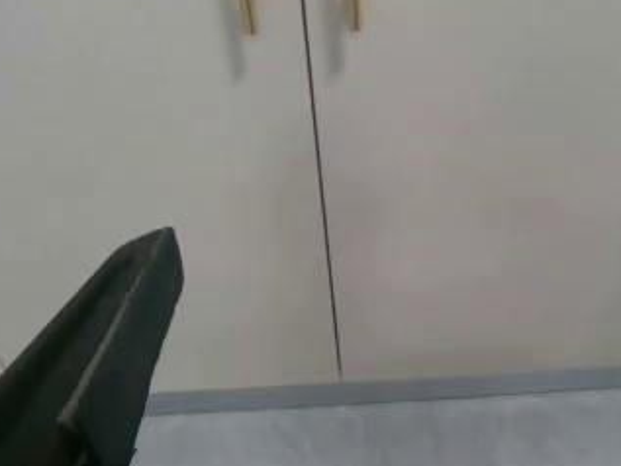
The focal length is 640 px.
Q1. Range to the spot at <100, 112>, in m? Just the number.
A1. 0.588

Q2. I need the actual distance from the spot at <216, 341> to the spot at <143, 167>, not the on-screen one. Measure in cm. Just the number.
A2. 24.5

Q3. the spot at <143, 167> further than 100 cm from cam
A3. No

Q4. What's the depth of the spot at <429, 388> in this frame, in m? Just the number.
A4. 0.896

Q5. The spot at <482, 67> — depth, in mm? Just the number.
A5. 550

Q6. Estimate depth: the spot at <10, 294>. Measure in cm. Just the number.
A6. 72.4

